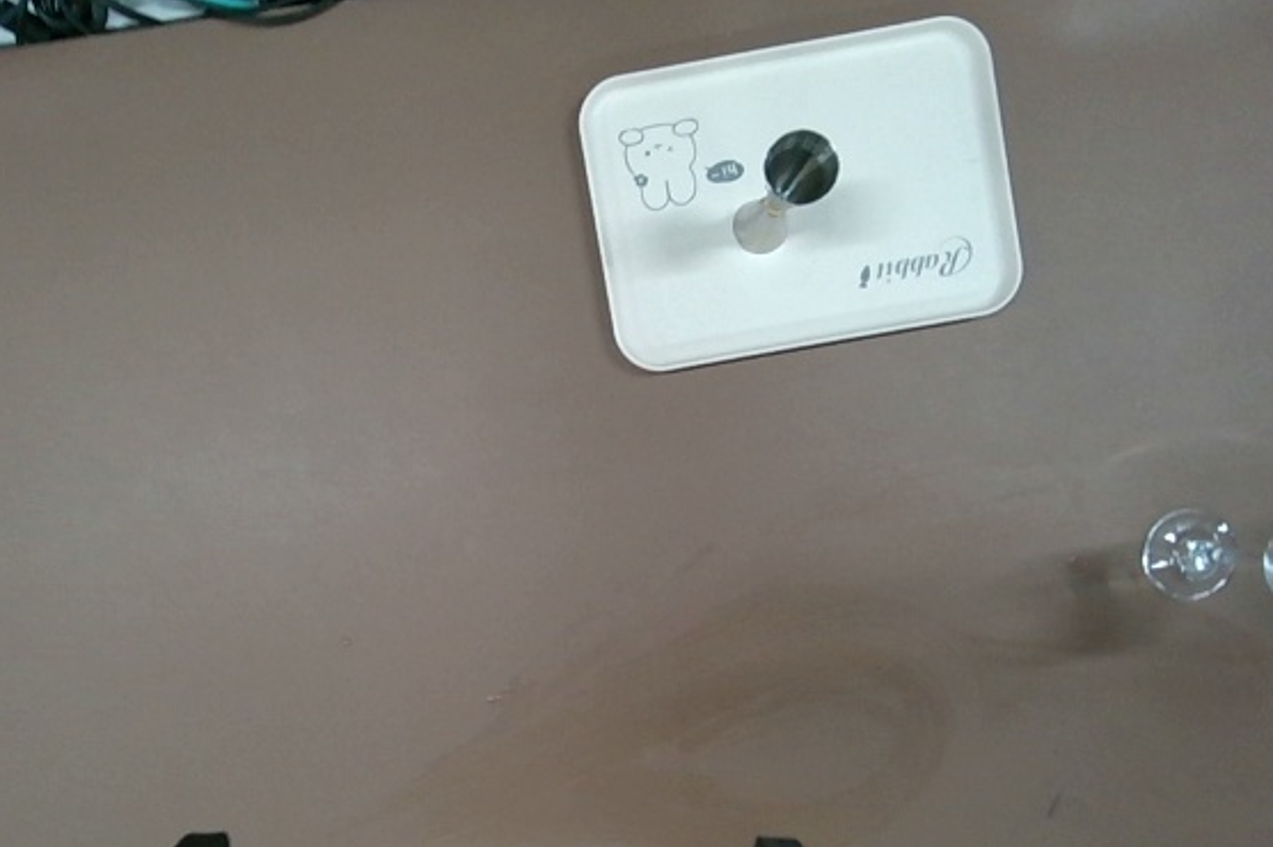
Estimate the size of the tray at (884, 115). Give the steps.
Real size: about 31.3 cm
Edge pixels: (596, 230), (1007, 159)
Size in pixels = sqrt((1007 - 596)^2 + (230 - 159)^2) = 417 px
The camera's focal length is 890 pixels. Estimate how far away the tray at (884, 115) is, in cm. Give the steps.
Distance from the camera = focal length * real size / size in pixels = 890 * 31.3 / 417 = 66.8 cm
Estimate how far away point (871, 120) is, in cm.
66.2
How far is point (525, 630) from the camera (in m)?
0.689
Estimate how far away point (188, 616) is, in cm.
69.2
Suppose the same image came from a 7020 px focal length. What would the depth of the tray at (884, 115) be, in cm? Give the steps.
Distance from the camera = focal length * real size / size in pixels = 7020 * 31.3 / 417 = 526.9 cm
